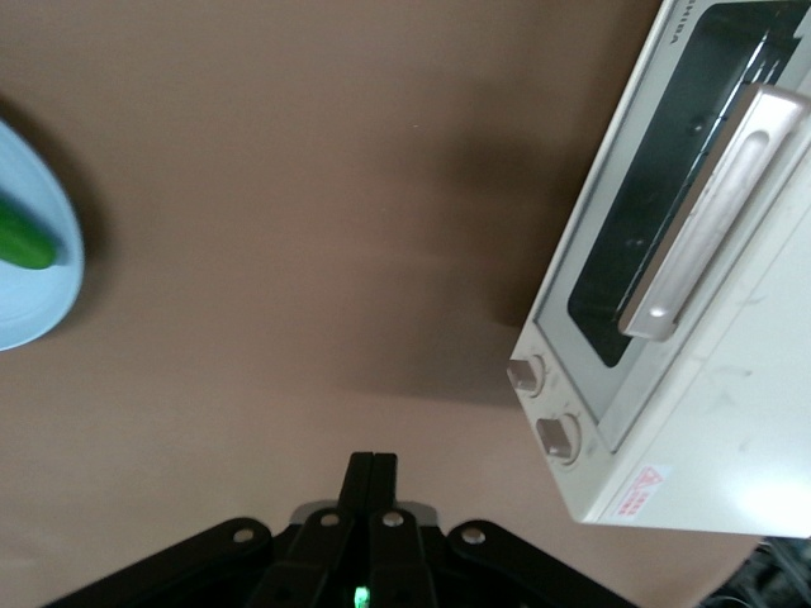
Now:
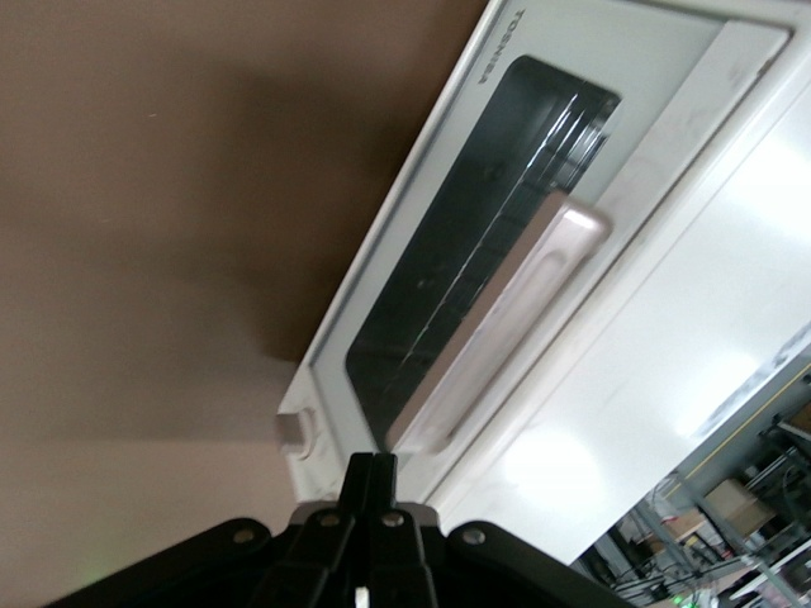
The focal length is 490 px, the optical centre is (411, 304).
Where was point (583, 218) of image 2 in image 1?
[783, 100]
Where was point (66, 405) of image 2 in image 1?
[351, 360]
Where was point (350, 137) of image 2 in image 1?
[558, 119]
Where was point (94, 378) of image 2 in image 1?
[370, 337]
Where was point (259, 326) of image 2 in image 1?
[488, 292]
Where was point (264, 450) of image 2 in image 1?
[492, 414]
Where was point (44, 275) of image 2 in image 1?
[345, 253]
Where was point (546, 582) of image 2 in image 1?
on the gripper
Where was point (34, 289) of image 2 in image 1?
[338, 264]
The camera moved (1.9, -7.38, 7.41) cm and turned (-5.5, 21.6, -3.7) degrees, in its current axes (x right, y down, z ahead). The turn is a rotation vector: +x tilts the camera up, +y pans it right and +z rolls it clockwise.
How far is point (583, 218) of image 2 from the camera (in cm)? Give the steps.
Same point in image 1: (783, 100)
Lens distortion: small
With the camera's turn undone = (783, 100) rotated by (5.5, -21.6, 3.7) degrees = (567, 101)
Parallax in y = 101 - 218 = -117 px
Pixels from centre = 101 - 304 = -203 px
Depth = (focal length · move down - pixels from centre · move ahead) / parallax = (490 · (-7.38) - (-203) · 7.41) / (-117) = (-3616.2 - (-1504.23)) / (-117) = -2111.97 / (-117) = 18.1 cm
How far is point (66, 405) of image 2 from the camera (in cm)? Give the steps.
Same point in image 1: (351, 360)
Lens distortion: small
With the camera's turn undone = (351, 360) rotated by (5.5, -21.6, 3.7) degrees = (143, 305)
Parallax in y = 305 - 405 = -100 px
Pixels from centre = 305 - 304 = 1 px
Depth = (focal length · move down - pixels from centre · move ahead) / parallax = (490 · (-7.38) - 1 · 7.41) / (-100) = (-3616.2 - 7.41) / (-100) = -3623.61 / (-100) = 36.2 cm
